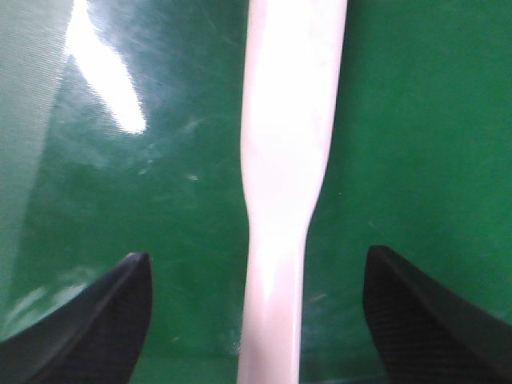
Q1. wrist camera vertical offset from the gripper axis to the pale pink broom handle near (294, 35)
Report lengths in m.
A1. Up: 0.068 metres.

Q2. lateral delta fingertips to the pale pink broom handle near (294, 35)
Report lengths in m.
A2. Right: 0.016 metres.

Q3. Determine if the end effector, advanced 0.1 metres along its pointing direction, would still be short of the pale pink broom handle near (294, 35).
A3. No.

